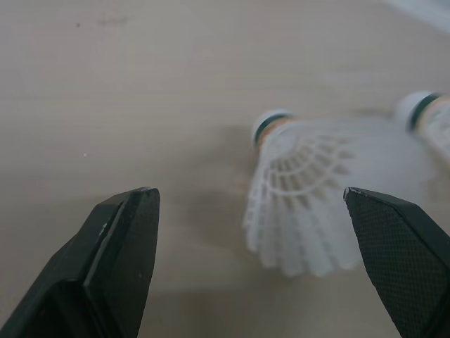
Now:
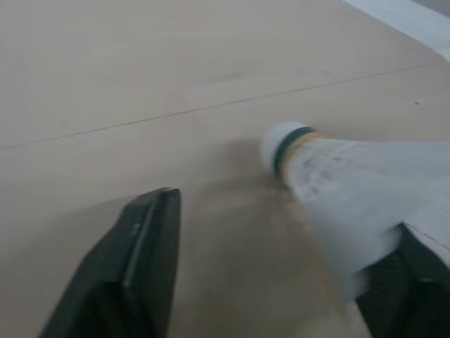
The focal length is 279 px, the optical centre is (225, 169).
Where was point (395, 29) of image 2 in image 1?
out of view
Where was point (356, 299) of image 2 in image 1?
on the gripper
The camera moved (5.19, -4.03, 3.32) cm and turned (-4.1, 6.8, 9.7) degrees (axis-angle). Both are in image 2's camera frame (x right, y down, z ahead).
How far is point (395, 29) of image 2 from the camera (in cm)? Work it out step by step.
Same point in image 1: out of view, so can't triangulate
Depth ≈ 37.0 cm
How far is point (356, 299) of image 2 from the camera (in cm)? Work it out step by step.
Same point in image 1: it moves with the camera, so can't triangulate
Depth ≈ 7.4 cm
